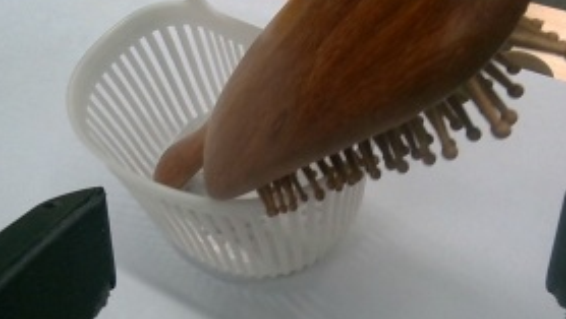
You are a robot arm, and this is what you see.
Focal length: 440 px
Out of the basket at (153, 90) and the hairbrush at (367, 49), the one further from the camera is the basket.
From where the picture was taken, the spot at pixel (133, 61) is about 22.6 cm away.
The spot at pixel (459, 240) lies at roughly 23.8 cm from the camera.
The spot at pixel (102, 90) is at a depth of 21.8 cm.
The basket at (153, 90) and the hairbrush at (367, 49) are 18.6 cm apart.
